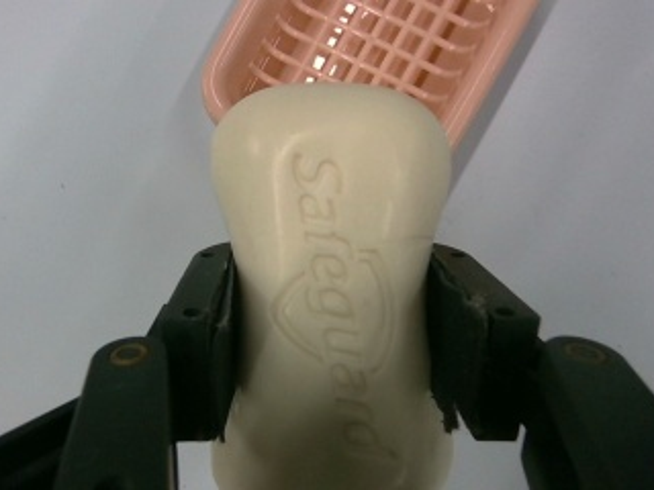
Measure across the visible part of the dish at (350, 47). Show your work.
True span ~ 11.6 cm
Opposite edges: (203, 76), (514, 76)
Span in pixels = 514 - 203 = 311 px
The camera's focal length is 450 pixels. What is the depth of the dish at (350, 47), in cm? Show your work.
Distance from the camera = focal length * true span / span in pixels = 450 * 11.6 / 311 = 16.8 cm
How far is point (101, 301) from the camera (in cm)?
18.0
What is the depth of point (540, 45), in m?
0.167
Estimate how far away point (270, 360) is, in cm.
8.4
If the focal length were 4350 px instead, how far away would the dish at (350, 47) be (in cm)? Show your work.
Distance from the camera = focal length * true span / span in pixels = 4350 * 11.6 / 311 = 162.3 cm
